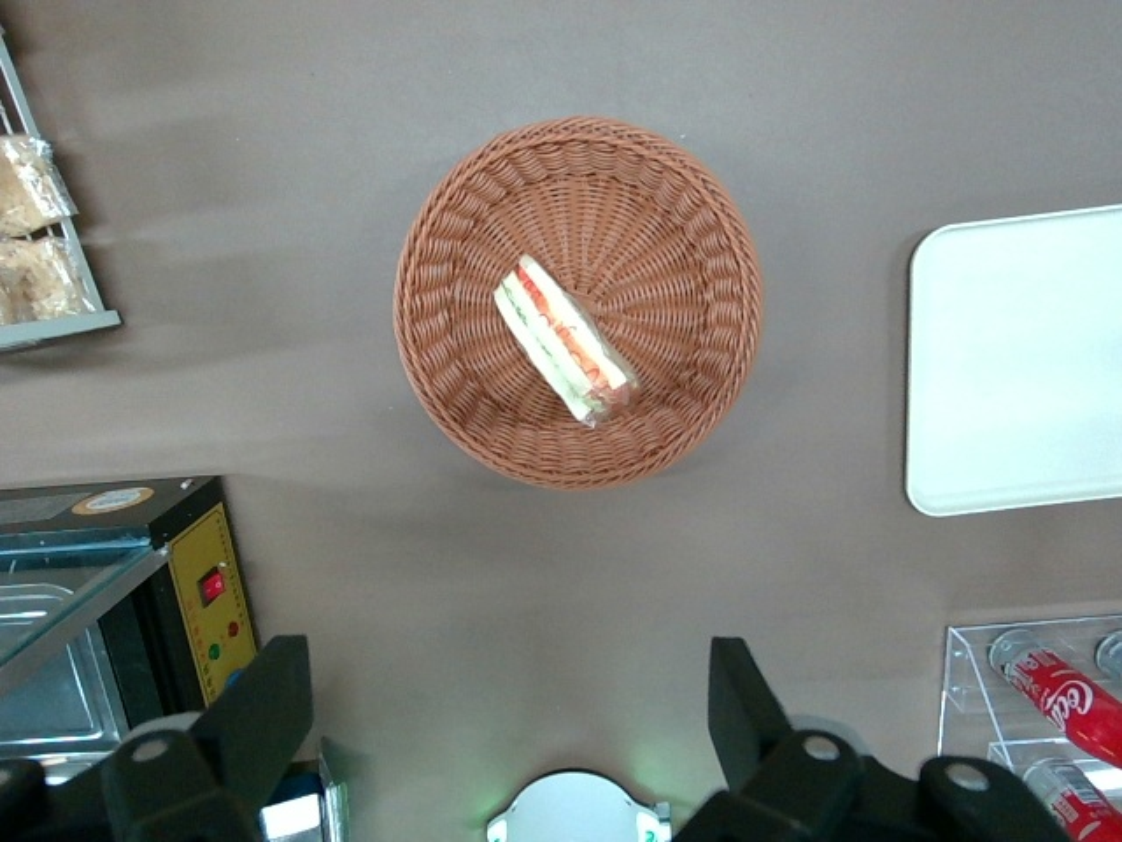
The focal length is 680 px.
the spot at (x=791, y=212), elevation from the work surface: 0 mm
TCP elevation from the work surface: 456 mm
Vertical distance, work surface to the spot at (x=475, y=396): 20 mm
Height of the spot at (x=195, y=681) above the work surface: 115 mm
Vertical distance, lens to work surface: 599 mm
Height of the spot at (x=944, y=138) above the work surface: 0 mm
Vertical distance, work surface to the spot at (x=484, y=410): 23 mm
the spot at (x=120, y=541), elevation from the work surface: 127 mm
